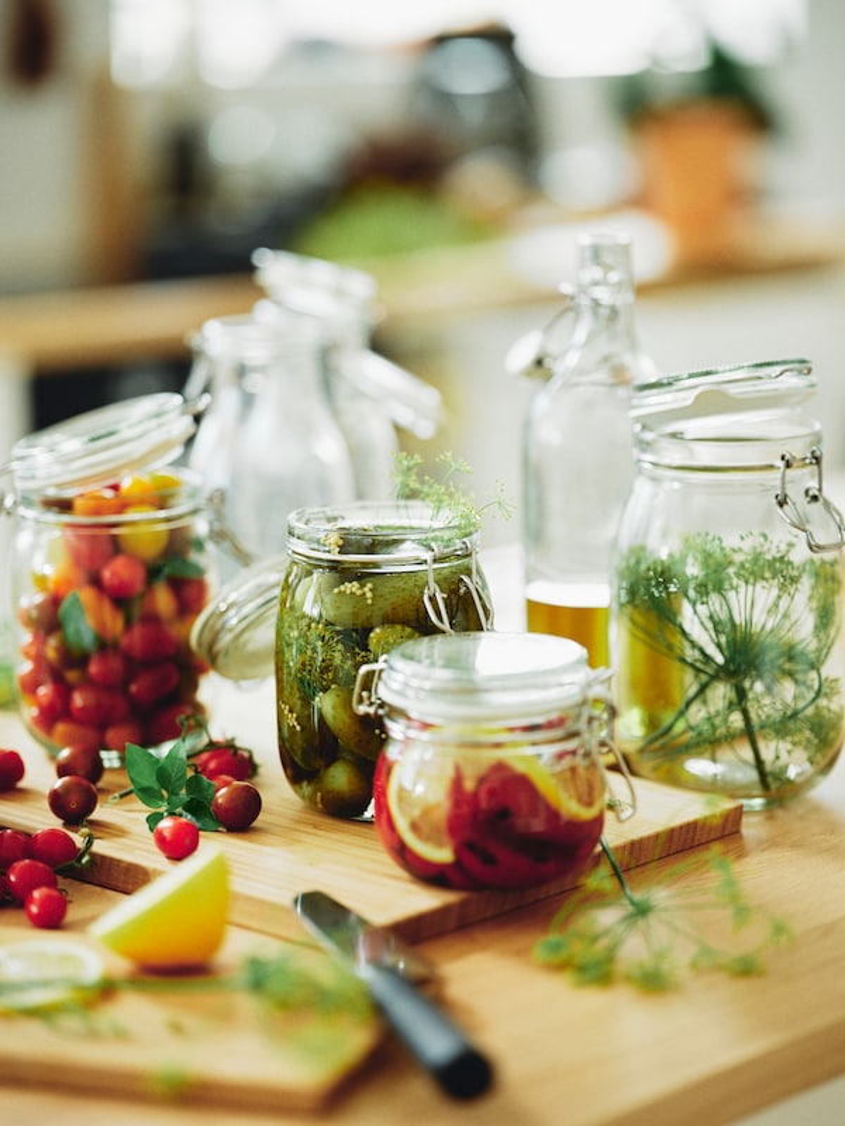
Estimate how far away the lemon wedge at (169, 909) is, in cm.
82.2
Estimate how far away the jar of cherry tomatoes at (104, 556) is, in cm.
115.3
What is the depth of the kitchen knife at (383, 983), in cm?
71.3
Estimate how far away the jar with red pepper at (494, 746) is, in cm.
86.9
